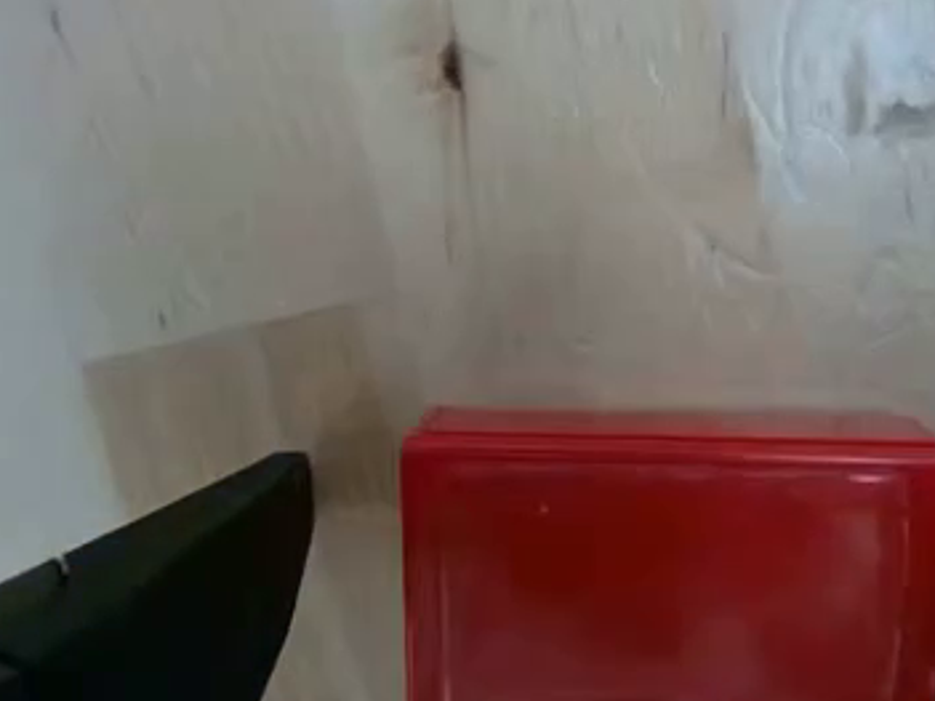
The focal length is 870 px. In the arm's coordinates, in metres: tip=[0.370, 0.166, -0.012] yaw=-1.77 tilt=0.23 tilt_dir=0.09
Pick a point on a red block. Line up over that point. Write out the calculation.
Red block: at (683, 569)
Spot straight below the gripper: (637, 492)
Error right in the image ≈ 0.004 m
Error up in the image ≈ -0.003 m
Image right, in the arm's axes = (cos(yaw), sin(yaw)) = (cos(-1.77), sin(-1.77)) = (-0.198, -0.980)
Image up, in the arm's axes = (-sin(yaw), cos(yaw)) = (0.980, -0.198)
Move = error right × image right + error up × image up = 0.004 × (-0.198, -0.980) + (-0.003) × (0.980, -0.198) = (-0.004, -0.003) m
New position = tip + move = (0.370, 0.166) + (-0.004, -0.003) = (0.366, 0.163) m
Distance to move = √((-0.004)² + (-0.003)²) = 0.005 m
Lined up before moving (within 0.02 m)? 0.005 < 0.02, so yes
